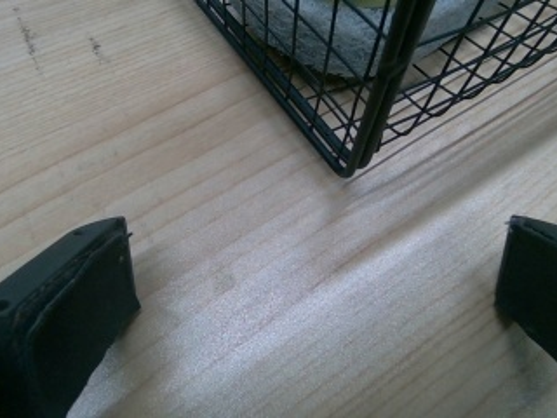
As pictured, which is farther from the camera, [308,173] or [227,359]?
[308,173]

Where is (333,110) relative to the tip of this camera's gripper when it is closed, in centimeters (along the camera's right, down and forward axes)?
(0.9, -4.0, 1.0)

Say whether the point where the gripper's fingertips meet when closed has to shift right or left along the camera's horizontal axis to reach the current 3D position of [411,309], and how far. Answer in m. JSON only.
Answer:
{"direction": "right", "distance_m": 0.026}

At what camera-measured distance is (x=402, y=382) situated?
3.51 inches

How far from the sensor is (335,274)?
0.101 metres

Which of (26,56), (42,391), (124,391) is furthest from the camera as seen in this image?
(26,56)

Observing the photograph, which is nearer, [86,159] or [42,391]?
[42,391]

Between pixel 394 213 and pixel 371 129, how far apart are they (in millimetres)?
33

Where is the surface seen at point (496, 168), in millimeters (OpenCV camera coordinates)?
(67, -13, 116)

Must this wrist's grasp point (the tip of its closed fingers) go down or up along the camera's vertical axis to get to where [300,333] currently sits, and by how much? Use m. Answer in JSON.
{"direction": "down", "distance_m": 0.023}

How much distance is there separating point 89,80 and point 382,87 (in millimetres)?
106

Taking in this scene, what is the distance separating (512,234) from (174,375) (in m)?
0.083

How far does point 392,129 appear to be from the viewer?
119 millimetres

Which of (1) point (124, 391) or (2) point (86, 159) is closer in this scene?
(1) point (124, 391)

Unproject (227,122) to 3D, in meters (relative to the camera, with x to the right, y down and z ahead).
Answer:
(-0.017, -0.028, 0.123)

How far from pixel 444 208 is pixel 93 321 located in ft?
0.310

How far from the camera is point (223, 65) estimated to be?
135 millimetres

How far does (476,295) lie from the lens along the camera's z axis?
99mm

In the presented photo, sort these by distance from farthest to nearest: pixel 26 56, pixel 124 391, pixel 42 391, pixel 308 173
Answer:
pixel 26 56
pixel 308 173
pixel 124 391
pixel 42 391

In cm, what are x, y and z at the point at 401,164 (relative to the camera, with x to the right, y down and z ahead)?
(3.8, -1.4, 11.7)

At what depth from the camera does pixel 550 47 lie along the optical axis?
0.115m

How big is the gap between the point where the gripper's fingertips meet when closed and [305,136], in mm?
31

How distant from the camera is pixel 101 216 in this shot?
10.8cm

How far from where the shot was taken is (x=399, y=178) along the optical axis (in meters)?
0.114

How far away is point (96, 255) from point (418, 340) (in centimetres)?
7.6

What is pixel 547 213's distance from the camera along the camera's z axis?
11.0 cm
